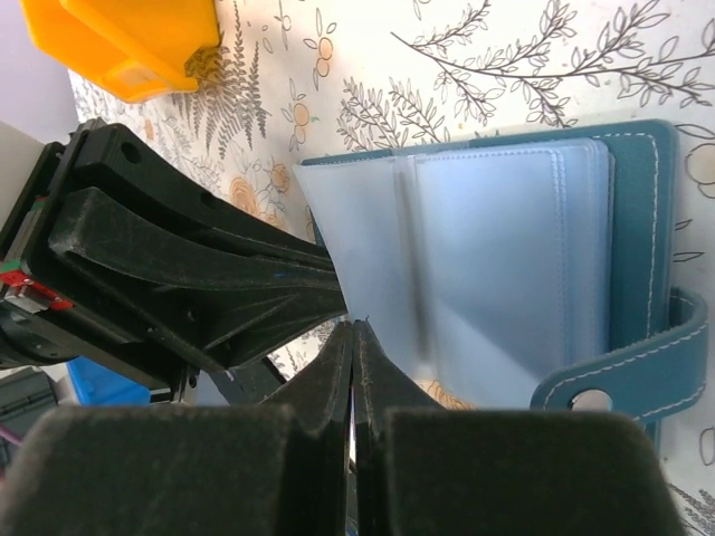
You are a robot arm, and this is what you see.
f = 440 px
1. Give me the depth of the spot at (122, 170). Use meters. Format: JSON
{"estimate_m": 0.143}
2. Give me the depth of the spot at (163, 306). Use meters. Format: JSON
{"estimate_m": 0.159}
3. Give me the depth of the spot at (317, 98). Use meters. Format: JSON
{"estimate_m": 0.206}
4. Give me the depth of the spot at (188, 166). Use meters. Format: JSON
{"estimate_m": 0.353}
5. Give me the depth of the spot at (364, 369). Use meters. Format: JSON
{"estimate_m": 0.099}
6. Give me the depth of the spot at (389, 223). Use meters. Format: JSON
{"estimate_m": 0.171}
